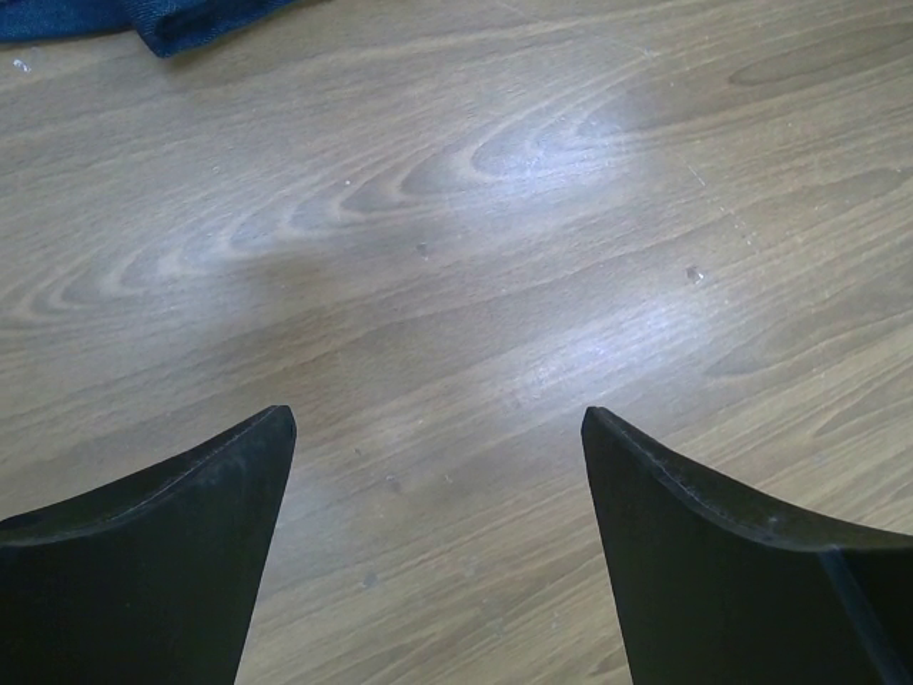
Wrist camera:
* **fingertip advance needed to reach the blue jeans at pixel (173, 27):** 5in.
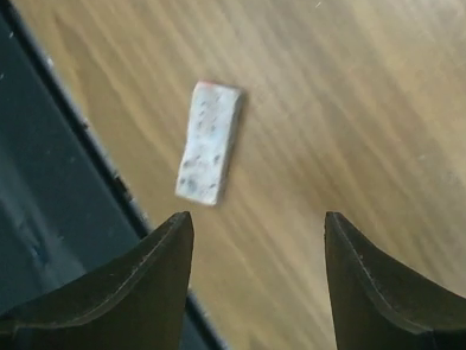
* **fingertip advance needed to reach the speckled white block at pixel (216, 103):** 3in.
